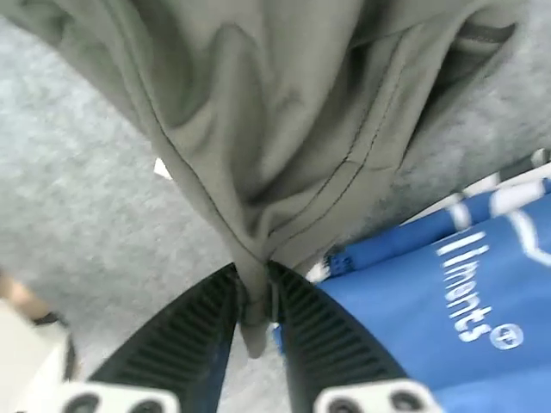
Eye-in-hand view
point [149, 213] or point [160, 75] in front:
point [160, 75]
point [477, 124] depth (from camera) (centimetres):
18.6
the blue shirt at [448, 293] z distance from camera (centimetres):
18.4
